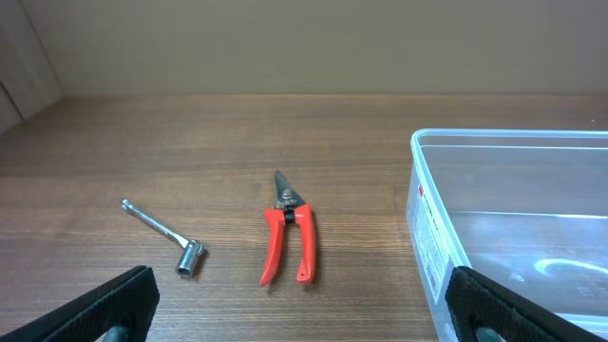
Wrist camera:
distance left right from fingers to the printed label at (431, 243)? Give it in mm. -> Right: 91 millimeters
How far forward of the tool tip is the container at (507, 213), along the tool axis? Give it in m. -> About 0.210 meters
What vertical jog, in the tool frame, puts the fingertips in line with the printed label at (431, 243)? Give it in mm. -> Down: 71 millimeters
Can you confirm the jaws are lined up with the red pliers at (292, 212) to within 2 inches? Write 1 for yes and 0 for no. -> 0
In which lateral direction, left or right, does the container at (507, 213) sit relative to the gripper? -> Right
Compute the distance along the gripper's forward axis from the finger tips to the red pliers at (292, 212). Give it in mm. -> About 213 millimeters
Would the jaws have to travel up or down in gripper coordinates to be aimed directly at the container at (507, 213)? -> Down
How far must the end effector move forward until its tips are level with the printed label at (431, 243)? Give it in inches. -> About 4.1 inches
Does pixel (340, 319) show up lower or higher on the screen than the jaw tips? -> Lower
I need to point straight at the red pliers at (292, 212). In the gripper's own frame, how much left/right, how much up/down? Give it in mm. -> Left: 14 millimeters; down: 116 millimeters
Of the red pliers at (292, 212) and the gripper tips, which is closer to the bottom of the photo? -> The gripper tips
